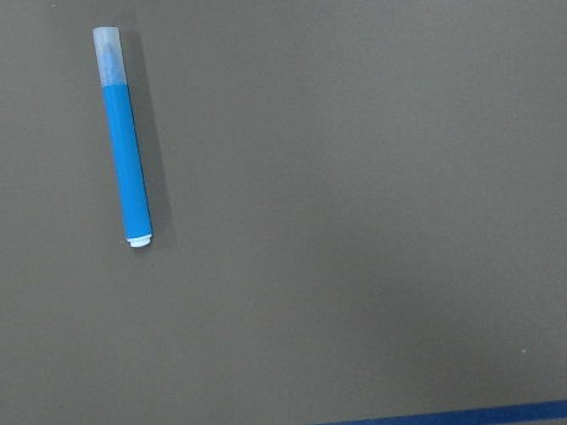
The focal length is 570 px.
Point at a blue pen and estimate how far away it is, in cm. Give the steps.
Pixel: (137, 224)
Endpoints: (105, 27), (140, 246)
Size in the image = √((140 - 105)² + (246 - 27)²) = 222 px
True size ≈ 13.3 cm
Depth = focal length · true size / size in the image = 570 · 13.3 / 222 = 34.1 cm
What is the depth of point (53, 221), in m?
0.357
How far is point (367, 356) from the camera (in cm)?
32.9
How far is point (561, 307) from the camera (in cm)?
31.2
